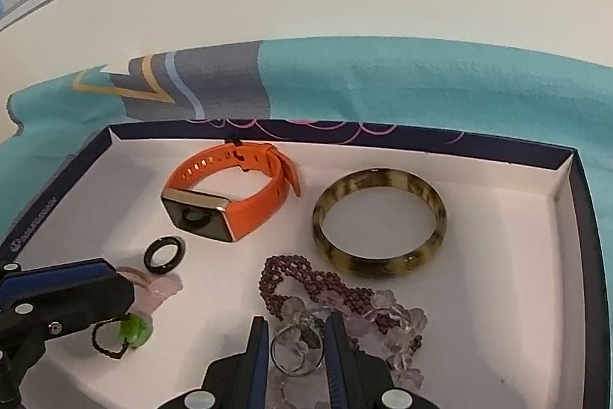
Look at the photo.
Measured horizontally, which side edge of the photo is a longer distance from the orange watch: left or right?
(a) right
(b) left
(a) right
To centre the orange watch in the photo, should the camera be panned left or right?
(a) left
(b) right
(a) left
